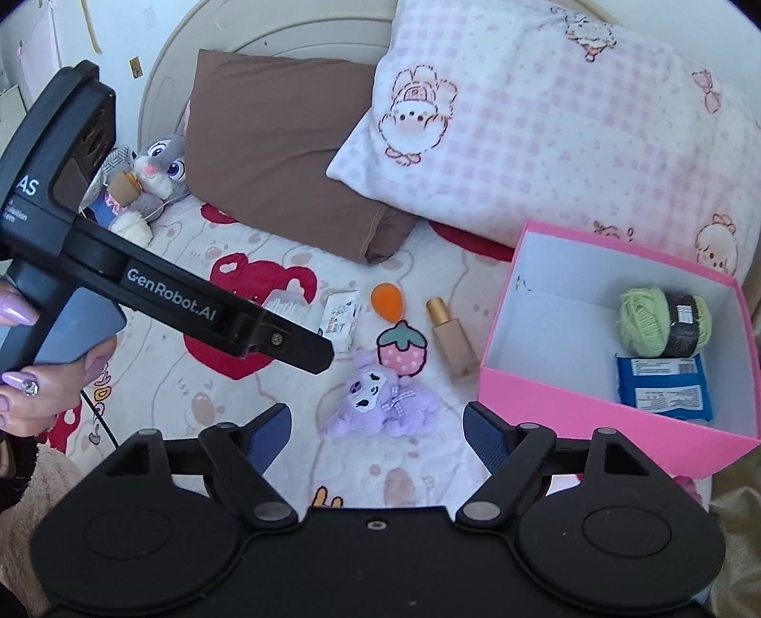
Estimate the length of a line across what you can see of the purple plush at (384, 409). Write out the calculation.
True size ≈ 10.1 cm
Opposite edges: (343, 391), (432, 430)
Size in the image = √((432 - 343)² + (430 - 391)²) = 97 px
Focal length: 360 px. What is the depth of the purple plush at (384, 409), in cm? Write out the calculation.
Depth = focal length × true size / size in the image = 360 × 10.1 / 97 = 37.5 cm
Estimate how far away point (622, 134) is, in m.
0.321
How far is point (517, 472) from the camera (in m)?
0.067
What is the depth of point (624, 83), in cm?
28.8
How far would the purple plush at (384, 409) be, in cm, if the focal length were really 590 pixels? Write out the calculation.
Depth = focal length × true size / size in the image = 590 × 10.1 / 97 = 61.4 cm
